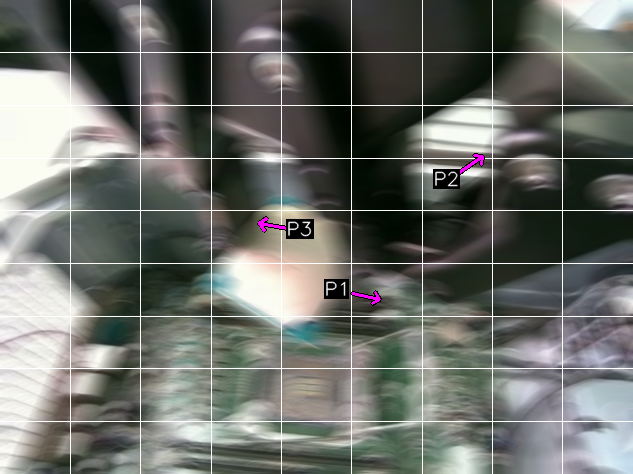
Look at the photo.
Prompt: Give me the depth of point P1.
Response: approx. 326 millimeters

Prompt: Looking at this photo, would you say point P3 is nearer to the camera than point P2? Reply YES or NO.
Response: YES

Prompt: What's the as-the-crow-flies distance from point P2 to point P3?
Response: approx. 144 millimeters

